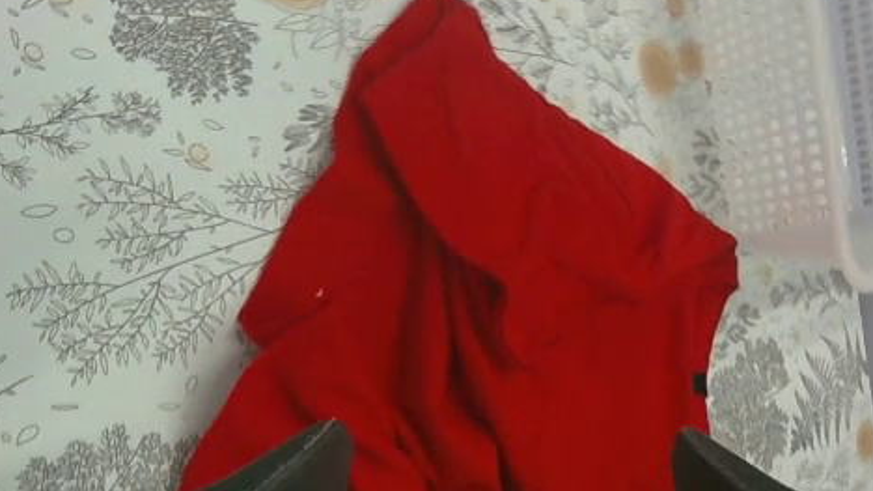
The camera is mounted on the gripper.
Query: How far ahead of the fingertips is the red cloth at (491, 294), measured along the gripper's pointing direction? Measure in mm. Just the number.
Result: 166
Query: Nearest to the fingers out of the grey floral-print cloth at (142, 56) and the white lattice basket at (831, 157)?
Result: grey floral-print cloth
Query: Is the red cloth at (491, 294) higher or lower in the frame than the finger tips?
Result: higher
